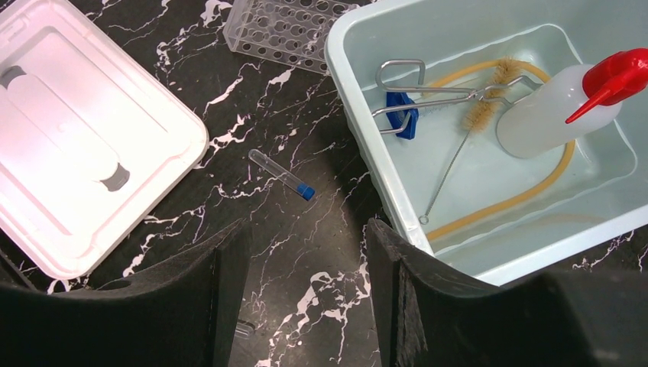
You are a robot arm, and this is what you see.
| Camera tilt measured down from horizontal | 79° |
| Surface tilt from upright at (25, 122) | 90° |
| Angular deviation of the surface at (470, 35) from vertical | 3° |
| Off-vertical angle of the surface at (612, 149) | 14° |
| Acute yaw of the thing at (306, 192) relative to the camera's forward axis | 55° |
